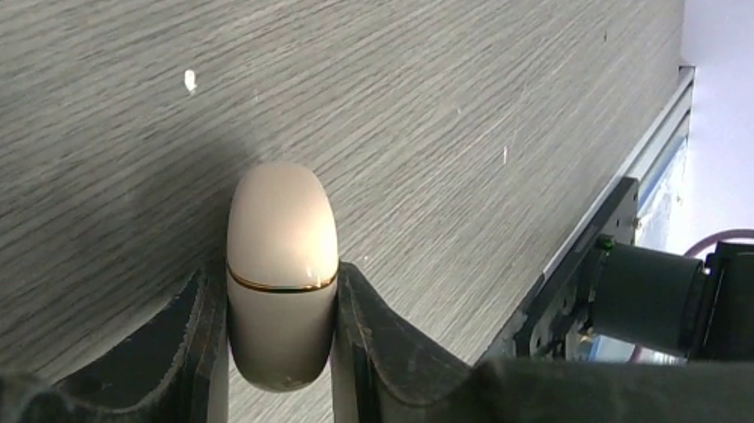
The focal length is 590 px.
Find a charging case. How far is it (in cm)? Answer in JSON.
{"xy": [283, 232], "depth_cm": 11.8}
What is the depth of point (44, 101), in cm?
11.5
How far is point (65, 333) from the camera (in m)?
0.127
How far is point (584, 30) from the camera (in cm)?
33.0
